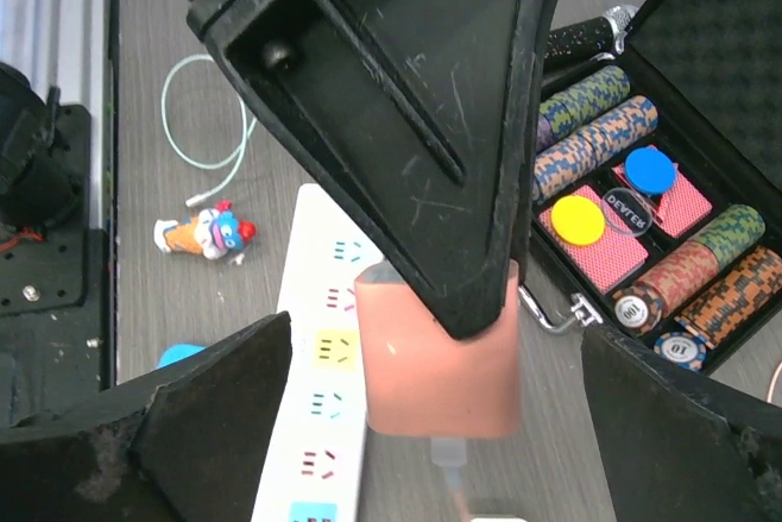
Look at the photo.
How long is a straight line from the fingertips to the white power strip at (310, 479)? approximately 265 millimeters
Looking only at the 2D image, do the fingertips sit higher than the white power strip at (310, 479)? yes
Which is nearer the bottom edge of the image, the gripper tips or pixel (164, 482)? pixel (164, 482)
